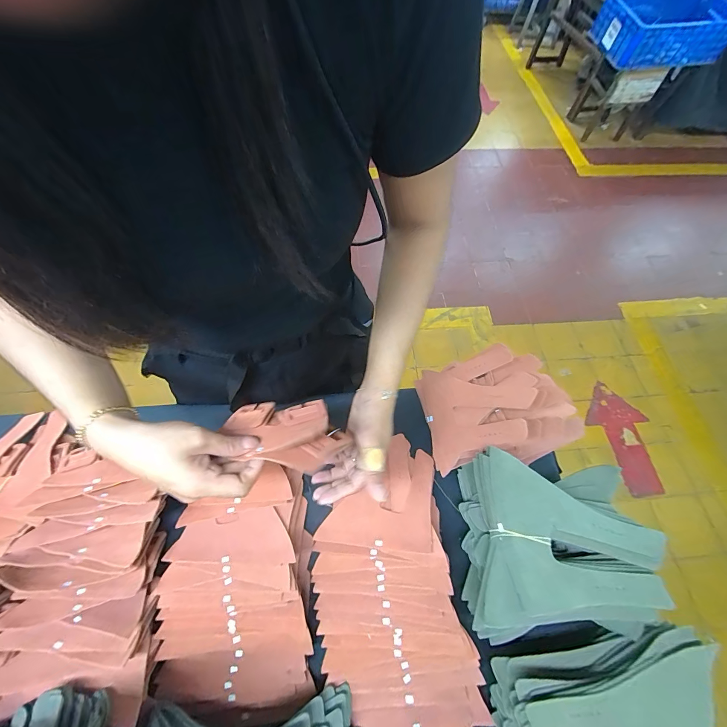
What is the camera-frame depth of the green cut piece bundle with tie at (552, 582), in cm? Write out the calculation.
Edge pixels: (461, 545), (665, 545)
True size across the view ≈ 24.6 cm
Size in pixels = 665 - 461 = 204 px
Focal length ≈ 330 px
Depth = focal length × true size / size in pixels = 330 × 24.6 / 204 = 39.8 cm
